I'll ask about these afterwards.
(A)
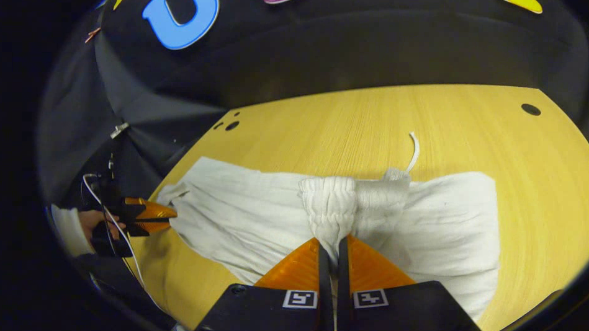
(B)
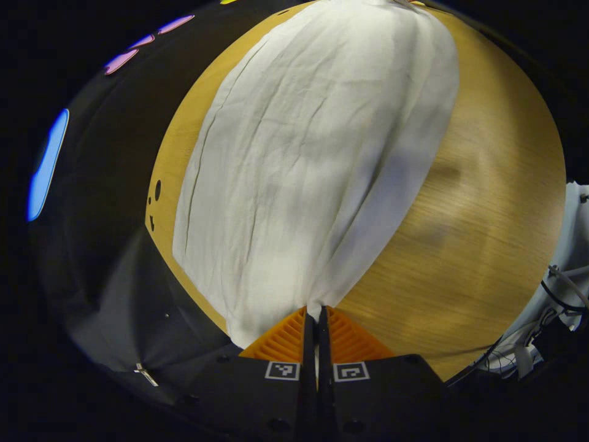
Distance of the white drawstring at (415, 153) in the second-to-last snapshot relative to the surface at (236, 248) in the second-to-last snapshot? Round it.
approximately 30 centimetres
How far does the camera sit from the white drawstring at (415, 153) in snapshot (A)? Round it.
approximately 26 centimetres
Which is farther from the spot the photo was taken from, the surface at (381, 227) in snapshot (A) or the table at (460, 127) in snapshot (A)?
the table at (460, 127) in snapshot (A)
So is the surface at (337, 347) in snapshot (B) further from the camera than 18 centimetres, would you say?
no
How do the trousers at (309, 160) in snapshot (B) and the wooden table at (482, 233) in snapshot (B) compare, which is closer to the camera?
the wooden table
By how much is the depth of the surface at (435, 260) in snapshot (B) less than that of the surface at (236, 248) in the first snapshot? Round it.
14 centimetres
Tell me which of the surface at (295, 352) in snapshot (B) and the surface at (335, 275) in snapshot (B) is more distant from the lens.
the surface at (335, 275) in snapshot (B)
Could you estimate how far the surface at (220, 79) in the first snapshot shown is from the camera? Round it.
approximately 59 centimetres
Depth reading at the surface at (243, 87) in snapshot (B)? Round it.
approximately 21 centimetres
